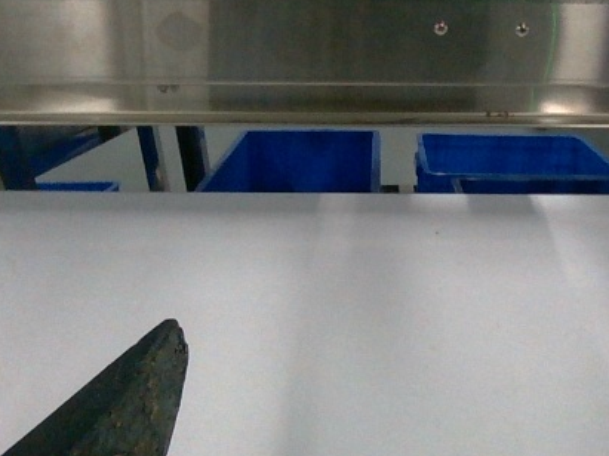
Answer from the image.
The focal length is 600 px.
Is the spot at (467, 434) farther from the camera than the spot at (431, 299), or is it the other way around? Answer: The spot at (431, 299)
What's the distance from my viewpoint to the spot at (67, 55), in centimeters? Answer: 43.4cm
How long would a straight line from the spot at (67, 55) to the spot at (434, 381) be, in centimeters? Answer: 32.9cm
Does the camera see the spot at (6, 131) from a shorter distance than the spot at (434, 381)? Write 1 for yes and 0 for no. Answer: 0
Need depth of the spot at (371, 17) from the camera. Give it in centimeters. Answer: 39.3cm
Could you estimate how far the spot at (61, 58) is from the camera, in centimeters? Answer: 43.6cm
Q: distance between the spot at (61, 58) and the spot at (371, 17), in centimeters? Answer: 21.6cm
